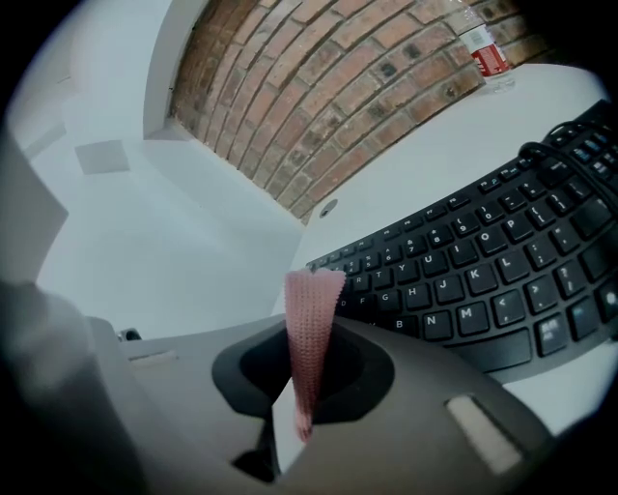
what is distance of the cloth at x=310, y=338 to the camera
7.2 cm
What's the additional depth of the spot at pixel x=267, y=218 compared with the spot at pixel x=406, y=185?
31.6 cm
Who is nearer to the camera, the spot at pixel x=261, y=309 or the spot at pixel x=376, y=291?
the spot at pixel x=376, y=291
